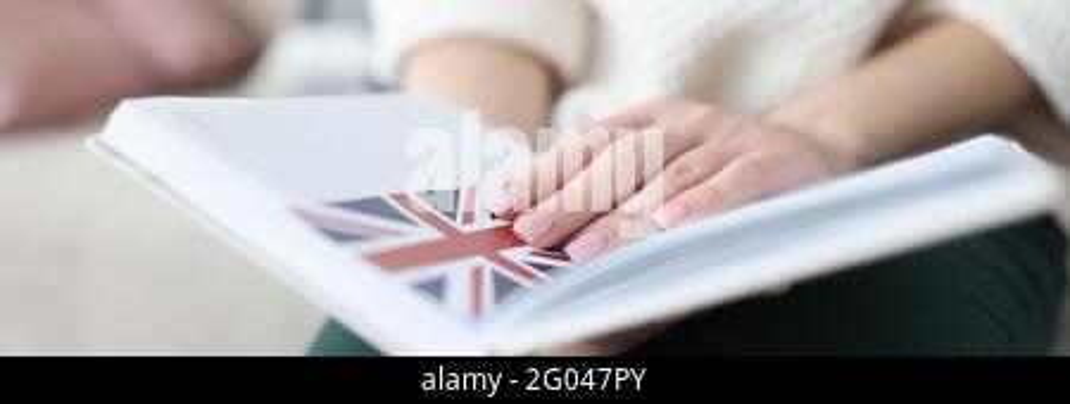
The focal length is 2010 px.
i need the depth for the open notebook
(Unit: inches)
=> 34.9 in
